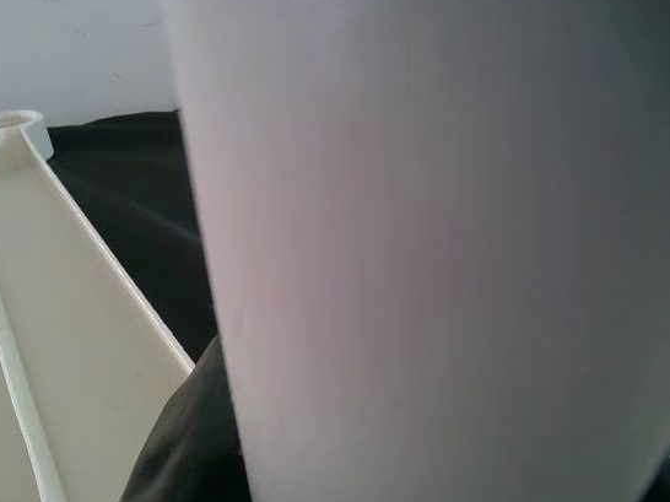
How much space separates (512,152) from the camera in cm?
4.5

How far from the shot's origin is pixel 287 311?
5.4 centimetres

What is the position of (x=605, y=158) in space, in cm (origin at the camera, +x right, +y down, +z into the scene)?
(2.4, -0.8, 4.4)

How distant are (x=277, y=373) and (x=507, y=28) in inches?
1.65

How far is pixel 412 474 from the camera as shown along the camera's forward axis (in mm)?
56

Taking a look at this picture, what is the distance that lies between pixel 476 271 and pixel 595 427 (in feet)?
0.075

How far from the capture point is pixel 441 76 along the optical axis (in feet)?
0.148

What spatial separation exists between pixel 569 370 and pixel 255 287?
34 millimetres

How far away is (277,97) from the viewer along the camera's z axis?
0.048m

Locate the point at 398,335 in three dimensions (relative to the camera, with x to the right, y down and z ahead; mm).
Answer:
(7, 9, 52)

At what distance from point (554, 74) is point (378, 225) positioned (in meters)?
0.021

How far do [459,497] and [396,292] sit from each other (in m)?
0.026

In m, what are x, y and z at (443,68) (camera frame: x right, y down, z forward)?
(0.010, -0.017, 0.045)

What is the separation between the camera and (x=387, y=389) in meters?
0.053

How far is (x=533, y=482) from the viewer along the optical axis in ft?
0.182

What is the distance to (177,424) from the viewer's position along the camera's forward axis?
0.063 meters

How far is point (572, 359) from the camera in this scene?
5.0 cm

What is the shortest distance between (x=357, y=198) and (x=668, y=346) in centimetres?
3.5
